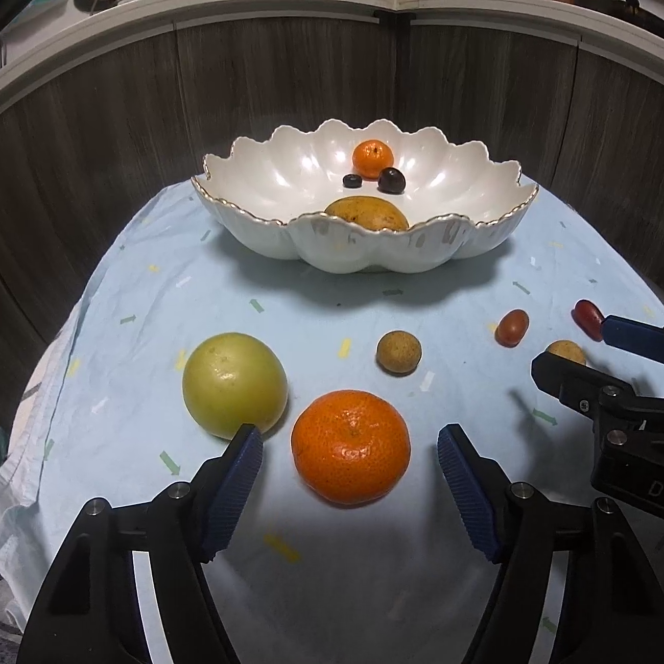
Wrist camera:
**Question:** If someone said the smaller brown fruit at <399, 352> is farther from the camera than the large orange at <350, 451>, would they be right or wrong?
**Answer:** Right.

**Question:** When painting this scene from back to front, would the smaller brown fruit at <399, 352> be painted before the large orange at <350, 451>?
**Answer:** Yes.

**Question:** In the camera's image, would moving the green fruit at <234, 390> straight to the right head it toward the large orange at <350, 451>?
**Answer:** Yes.

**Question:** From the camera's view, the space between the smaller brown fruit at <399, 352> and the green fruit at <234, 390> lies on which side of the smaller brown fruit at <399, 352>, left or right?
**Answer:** Left.

